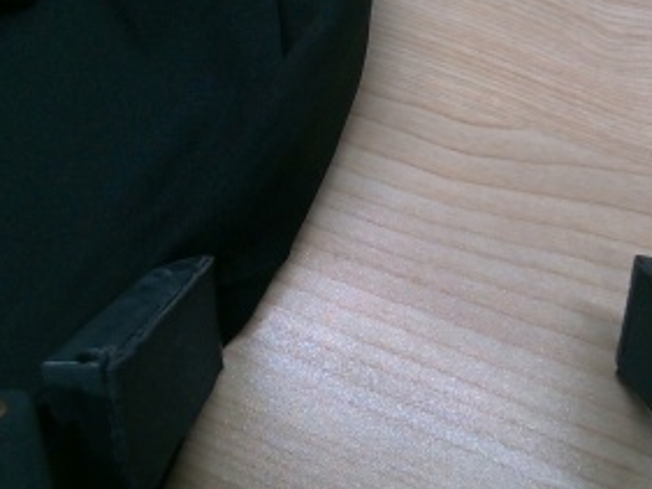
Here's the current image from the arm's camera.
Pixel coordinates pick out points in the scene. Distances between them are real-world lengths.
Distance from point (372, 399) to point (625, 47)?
Around 12.8 centimetres.
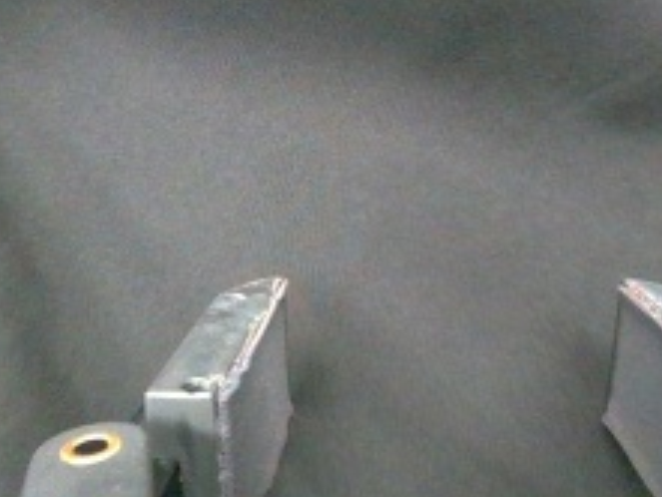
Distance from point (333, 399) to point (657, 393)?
Around 7.1 centimetres.
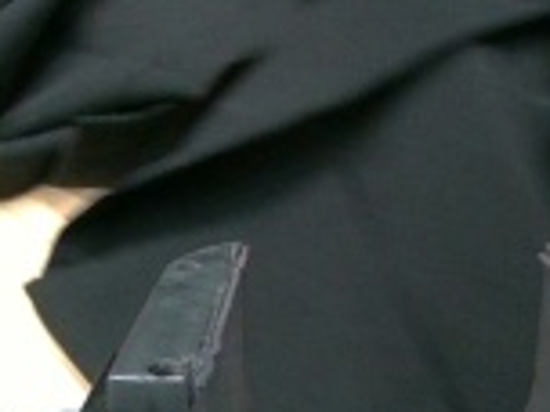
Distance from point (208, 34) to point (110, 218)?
Around 7.9 centimetres.
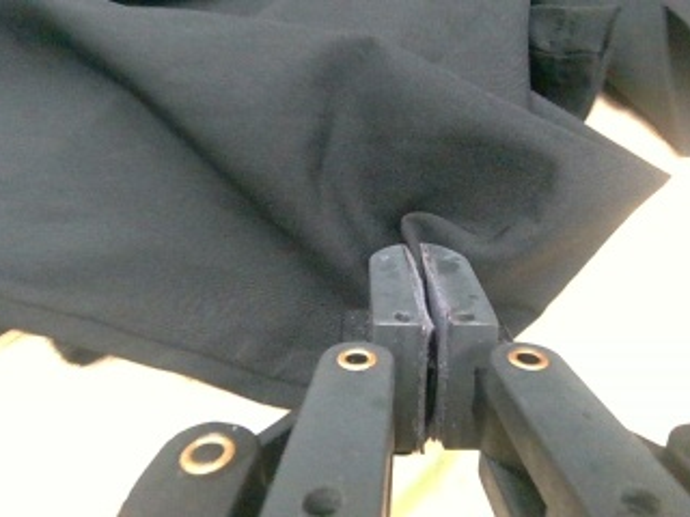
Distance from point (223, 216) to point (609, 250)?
Around 11.7 centimetres.
